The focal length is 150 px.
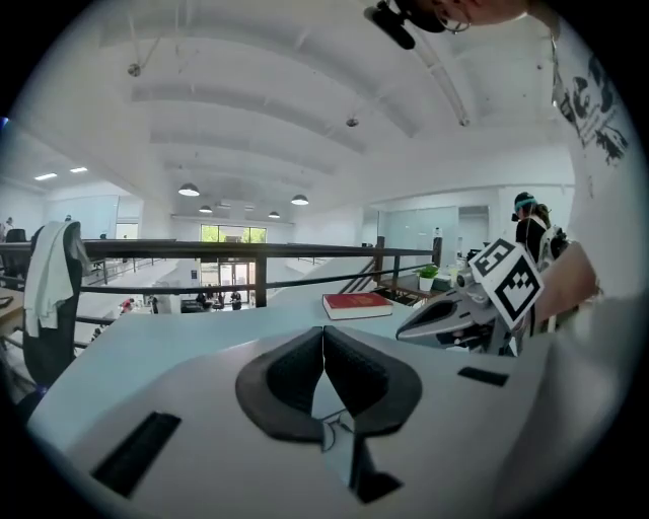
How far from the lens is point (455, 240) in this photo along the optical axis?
3.955 metres

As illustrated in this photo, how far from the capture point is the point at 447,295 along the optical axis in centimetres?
19.2

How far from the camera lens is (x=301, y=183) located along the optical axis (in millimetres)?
5687

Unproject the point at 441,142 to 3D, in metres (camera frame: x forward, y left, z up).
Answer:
(2.353, -2.586, 2.475)

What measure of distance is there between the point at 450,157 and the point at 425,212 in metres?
2.570

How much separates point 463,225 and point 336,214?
4.392 metres

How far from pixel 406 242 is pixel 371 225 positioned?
4.794 ft

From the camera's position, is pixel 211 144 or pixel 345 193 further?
pixel 345 193

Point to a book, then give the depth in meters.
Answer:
[358,303], 0.619 meters

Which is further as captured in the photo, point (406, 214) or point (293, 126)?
point (406, 214)

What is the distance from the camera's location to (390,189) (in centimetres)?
367.3

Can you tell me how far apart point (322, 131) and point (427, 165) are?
2664 mm

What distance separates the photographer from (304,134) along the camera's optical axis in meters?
3.363

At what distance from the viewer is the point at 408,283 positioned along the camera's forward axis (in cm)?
127.8

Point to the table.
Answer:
[152, 355]

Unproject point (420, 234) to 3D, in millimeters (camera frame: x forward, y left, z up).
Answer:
(4786, -3406, 733)

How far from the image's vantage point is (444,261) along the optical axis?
4190 mm

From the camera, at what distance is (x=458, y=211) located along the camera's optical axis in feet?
12.715

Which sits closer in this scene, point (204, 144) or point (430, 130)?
point (430, 130)
